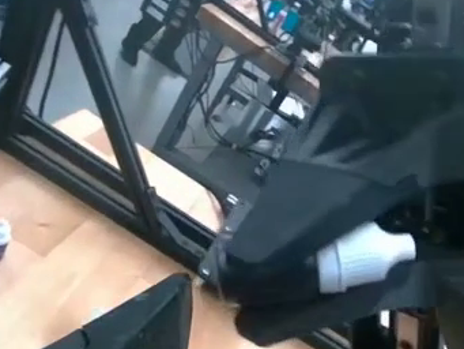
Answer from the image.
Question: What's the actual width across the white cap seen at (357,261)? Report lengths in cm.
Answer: 1.4 cm

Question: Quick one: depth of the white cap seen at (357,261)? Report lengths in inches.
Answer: 4.1 in

